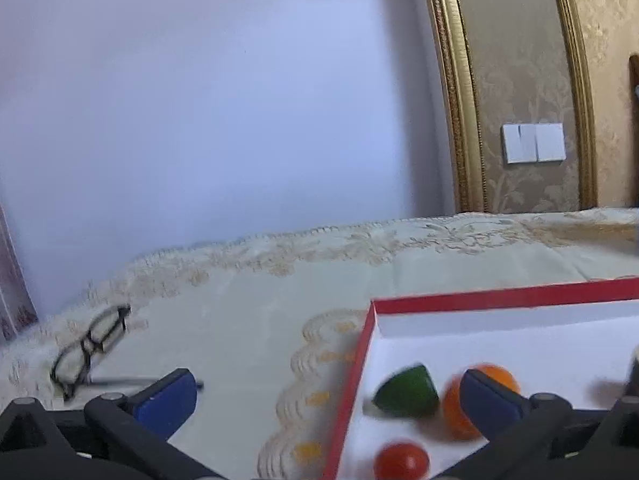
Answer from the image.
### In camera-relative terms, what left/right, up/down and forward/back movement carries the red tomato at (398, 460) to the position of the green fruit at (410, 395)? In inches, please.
0.6 right; 0.7 up; 2.0 forward

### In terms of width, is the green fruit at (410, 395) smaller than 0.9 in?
no

